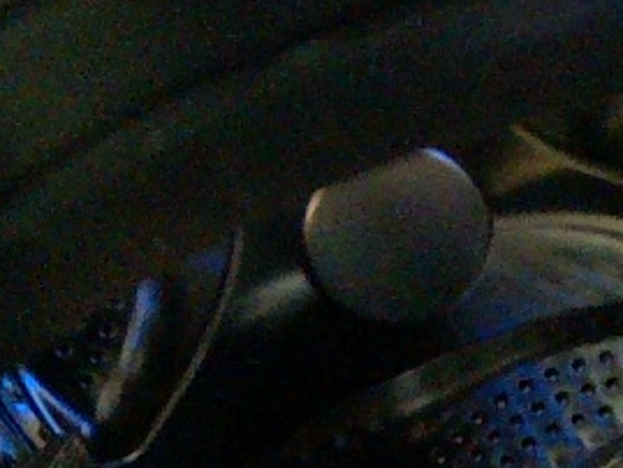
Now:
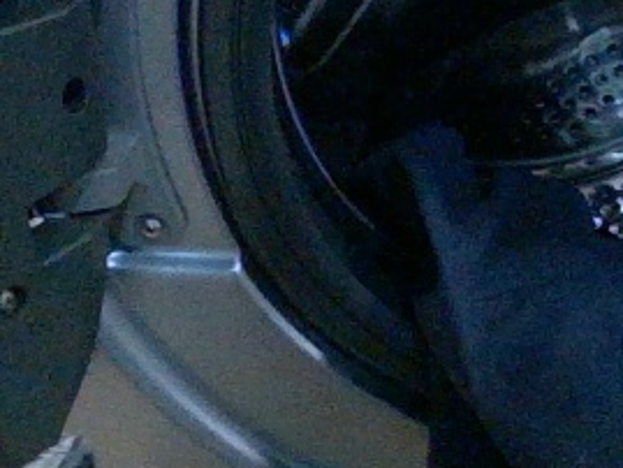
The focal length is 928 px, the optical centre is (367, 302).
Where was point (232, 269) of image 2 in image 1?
out of view
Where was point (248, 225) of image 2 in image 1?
out of view
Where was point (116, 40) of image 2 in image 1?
out of view
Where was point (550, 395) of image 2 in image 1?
out of view
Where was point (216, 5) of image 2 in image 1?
out of view
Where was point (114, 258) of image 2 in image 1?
out of view
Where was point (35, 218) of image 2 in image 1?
out of view
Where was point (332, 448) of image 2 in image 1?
out of view
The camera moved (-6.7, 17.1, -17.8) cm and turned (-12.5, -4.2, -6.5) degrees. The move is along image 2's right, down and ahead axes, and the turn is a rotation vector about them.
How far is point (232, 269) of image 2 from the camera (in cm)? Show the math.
In image 1: out of view, so can't triangulate
Depth: about 41.4 cm
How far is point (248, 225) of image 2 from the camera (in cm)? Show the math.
In image 1: out of view, so can't triangulate
Depth: about 40.5 cm
